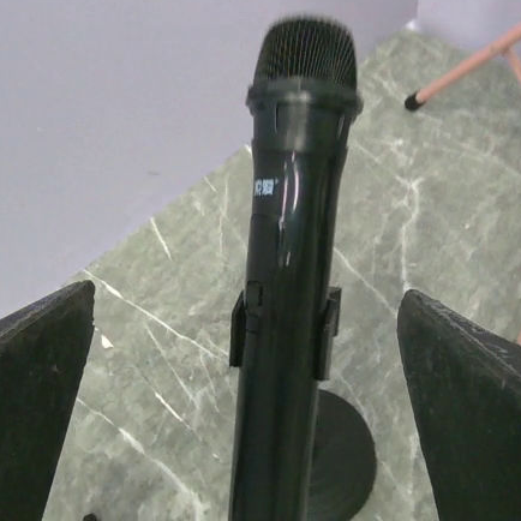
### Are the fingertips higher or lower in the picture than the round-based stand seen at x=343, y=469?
higher

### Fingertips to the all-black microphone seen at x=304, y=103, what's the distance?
around 9.3 cm

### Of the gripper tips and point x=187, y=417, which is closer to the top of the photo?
the gripper tips

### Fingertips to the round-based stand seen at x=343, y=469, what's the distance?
around 29.9 cm

